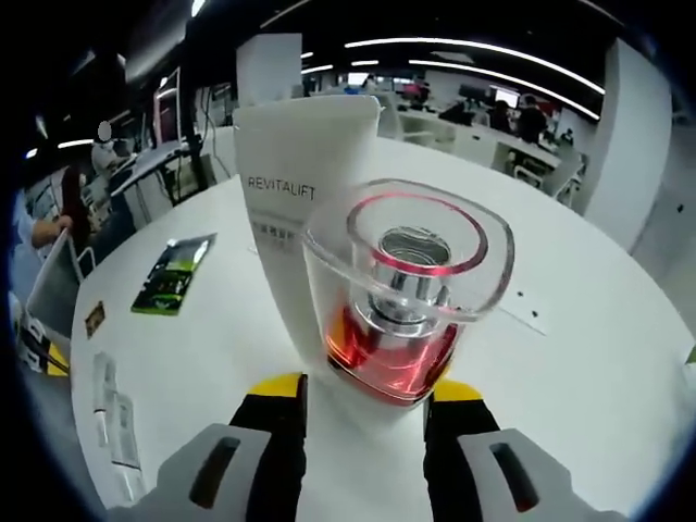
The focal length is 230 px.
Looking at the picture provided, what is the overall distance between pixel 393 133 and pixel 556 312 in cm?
165.5

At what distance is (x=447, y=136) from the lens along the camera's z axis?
5.651ft

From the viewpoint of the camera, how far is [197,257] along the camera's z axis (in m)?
0.274

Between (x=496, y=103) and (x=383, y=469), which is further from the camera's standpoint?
(x=496, y=103)

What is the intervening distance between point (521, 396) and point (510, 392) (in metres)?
0.014

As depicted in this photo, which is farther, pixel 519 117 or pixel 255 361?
pixel 519 117

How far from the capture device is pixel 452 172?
0.555 meters

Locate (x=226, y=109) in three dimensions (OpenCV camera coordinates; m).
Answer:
(-2.640, -3.179, 3.060)

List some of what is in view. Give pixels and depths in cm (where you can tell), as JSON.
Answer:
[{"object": "tube", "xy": [300, 208], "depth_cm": 6.4}, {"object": "clear bottle", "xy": [404, 294]}]

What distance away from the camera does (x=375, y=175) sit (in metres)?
0.487

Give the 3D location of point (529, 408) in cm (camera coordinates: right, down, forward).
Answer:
(15.7, 12.8, 14.5)

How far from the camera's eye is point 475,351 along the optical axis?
0.635 ft

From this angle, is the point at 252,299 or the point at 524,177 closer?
the point at 252,299

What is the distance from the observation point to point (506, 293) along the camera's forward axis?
0.248m

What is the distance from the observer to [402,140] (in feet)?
4.820

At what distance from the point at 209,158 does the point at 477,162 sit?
224.5 cm

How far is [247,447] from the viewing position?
1.81 inches

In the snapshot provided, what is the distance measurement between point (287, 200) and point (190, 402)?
0.685ft
